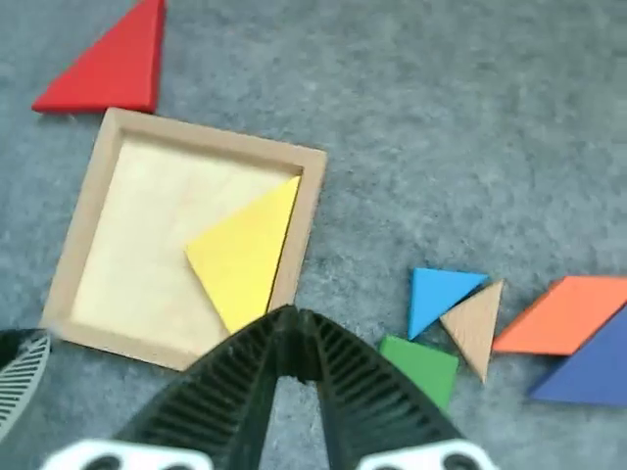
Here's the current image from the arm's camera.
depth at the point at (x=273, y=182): 22.7 centimetres
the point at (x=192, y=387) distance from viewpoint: 9.0 centimetres
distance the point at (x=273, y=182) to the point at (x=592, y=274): 15.9 centimetres
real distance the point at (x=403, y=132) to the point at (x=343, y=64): 5.0 centimetres
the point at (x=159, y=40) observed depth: 24.2 centimetres
